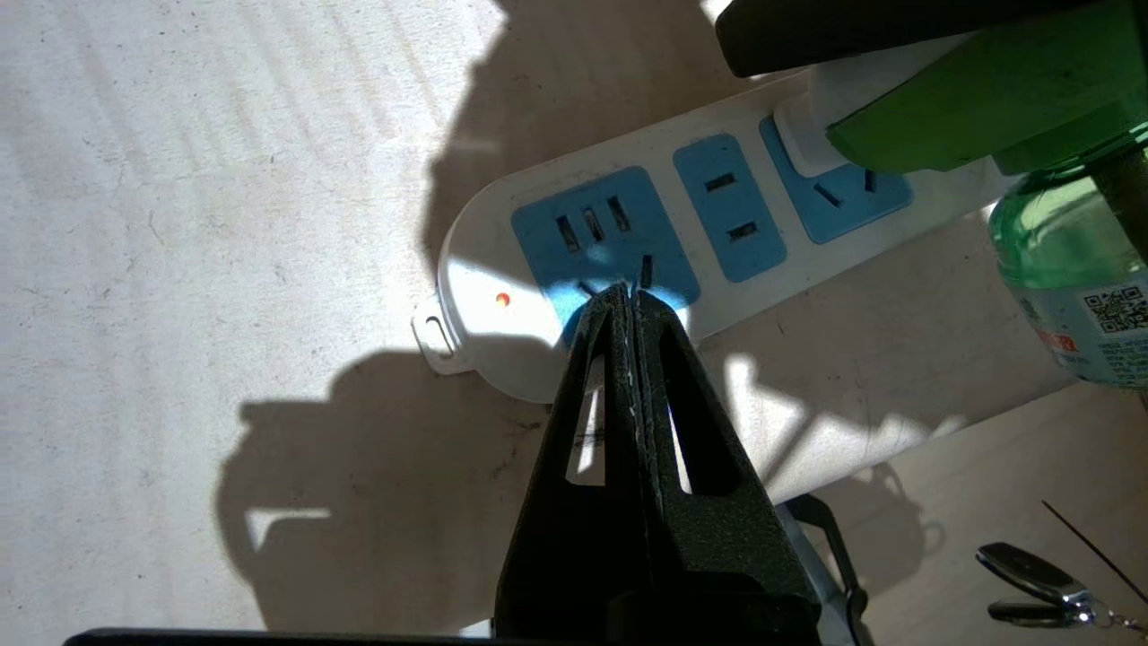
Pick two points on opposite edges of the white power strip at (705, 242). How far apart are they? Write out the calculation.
Real size ≈ 5.0 cm
Opposite edges: (657, 124), (737, 321)
Size in pixels = sqrt((737 - 657)^2 + (321 - 124)^2) = 213 px
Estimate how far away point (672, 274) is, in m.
0.13
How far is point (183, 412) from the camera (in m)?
0.13
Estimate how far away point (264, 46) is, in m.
0.15
